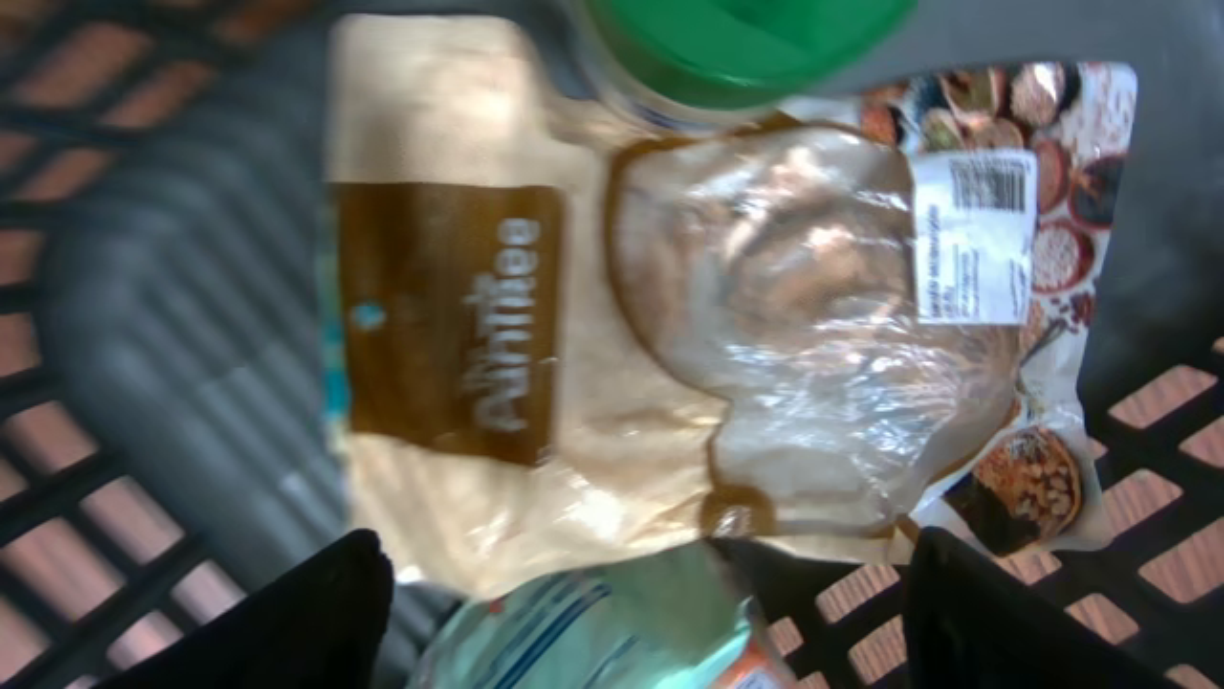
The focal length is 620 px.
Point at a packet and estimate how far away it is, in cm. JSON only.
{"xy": [528, 427], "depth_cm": 15.7}
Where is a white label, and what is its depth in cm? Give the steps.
Position in the image: (976, 188)
Endpoints: (973, 154), (973, 322)
Size in the image = 322 − 154 = 168 px
Actual size ≈ 4.7 cm
Distance = focal length × actual size ÷ size in the image = 620 × 4.7 ÷ 168 = 17.3 cm
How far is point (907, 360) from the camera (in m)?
0.174
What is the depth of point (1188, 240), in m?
0.199
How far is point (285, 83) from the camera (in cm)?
17.5
